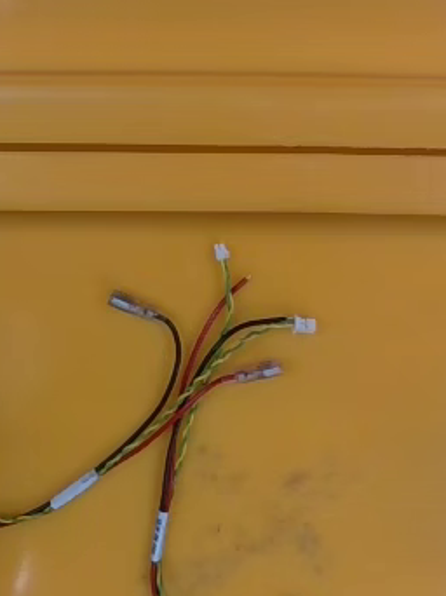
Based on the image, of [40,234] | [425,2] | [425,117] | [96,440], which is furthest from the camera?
[96,440]

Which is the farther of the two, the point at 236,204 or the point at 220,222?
the point at 220,222

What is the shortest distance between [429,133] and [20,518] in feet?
0.701

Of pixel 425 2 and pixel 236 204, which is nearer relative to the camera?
pixel 236 204

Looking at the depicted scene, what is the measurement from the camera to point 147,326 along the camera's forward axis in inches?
10.02

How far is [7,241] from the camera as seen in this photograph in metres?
0.247

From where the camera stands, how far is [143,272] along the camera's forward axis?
24.9 cm

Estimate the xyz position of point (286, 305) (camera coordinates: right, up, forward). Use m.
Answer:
(0.023, -0.003, 0.252)

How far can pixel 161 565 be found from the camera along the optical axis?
0.283m

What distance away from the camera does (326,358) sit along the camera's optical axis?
25.7 centimetres

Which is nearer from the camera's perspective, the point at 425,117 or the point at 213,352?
the point at 425,117

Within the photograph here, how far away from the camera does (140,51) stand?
22.8 centimetres

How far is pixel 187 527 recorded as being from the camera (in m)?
0.278

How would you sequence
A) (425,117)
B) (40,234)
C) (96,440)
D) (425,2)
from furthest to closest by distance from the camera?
(96,440)
(40,234)
(425,2)
(425,117)

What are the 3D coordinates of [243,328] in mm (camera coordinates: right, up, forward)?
(7, -11, 253)

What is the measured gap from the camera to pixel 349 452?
267mm

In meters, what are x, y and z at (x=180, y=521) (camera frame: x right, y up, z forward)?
(-0.017, -0.090, 0.277)

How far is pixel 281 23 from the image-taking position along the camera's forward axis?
0.224 metres

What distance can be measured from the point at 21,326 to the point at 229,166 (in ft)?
0.392

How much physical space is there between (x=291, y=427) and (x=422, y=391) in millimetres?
52

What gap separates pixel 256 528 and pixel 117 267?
0.120m

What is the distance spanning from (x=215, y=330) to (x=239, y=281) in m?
0.020
